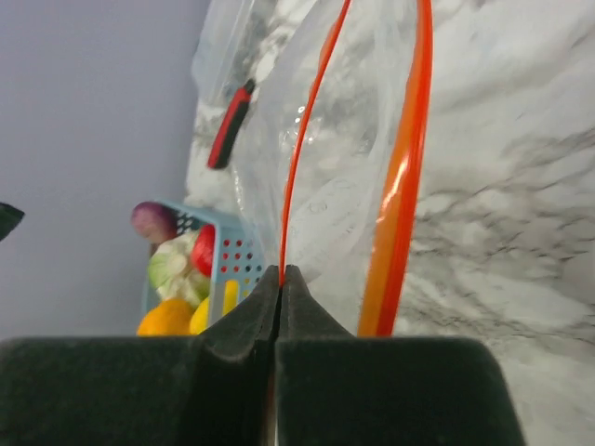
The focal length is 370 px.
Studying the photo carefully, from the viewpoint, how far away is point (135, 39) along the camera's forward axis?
26.88 inches

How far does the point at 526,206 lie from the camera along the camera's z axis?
0.214 m

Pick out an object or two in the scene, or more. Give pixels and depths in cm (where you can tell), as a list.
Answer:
- zipper (296, 158)
- red-handled knife (230, 124): 54.3 cm

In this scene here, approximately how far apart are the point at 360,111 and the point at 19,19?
2.038 feet

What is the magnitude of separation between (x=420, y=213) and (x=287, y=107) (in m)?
0.226

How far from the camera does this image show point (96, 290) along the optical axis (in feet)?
2.502

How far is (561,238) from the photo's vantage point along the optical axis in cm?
19.9

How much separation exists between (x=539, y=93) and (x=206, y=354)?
0.246m

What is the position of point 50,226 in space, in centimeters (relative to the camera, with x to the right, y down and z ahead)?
(-47.6, 0.2, 68.9)

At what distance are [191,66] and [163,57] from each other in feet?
0.184

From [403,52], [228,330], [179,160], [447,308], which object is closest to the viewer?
[228,330]

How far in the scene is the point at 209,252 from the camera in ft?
1.449

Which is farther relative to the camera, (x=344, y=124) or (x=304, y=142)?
(x=304, y=142)

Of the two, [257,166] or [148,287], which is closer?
[257,166]

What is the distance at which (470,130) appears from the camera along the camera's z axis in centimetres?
24.5

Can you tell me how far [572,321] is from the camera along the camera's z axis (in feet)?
0.633

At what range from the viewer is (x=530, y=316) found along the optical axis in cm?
21.0

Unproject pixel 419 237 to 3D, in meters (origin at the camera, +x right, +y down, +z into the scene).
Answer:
(0.090, 0.009, 0.275)
